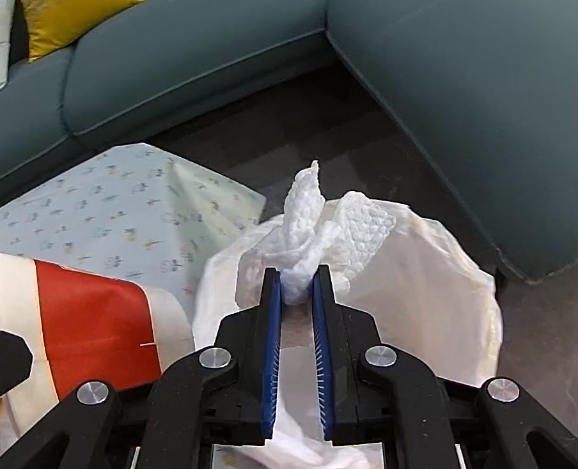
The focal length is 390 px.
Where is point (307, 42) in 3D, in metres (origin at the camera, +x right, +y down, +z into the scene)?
(0.044, -0.454, 0.864)

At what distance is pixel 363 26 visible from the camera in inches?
27.94

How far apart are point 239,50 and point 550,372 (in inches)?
38.00

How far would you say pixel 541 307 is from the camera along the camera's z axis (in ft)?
2.295

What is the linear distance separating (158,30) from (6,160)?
1.692ft

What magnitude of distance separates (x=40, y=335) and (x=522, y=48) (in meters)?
0.705

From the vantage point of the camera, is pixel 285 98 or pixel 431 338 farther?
pixel 285 98

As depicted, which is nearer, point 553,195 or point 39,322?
point 39,322

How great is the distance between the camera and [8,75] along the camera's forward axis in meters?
0.948

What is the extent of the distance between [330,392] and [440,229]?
290mm

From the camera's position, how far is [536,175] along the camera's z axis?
43.3 centimetres

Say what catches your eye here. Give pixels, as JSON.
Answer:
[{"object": "crumpled white tissue", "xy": [314, 227]}]

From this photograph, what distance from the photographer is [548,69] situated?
1.594 feet

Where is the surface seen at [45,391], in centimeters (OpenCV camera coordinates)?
(-9.1, 6.2, 12.1)

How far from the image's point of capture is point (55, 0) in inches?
35.15

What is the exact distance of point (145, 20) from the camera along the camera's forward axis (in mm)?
874

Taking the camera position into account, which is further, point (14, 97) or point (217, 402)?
point (14, 97)

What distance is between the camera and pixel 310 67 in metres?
0.963
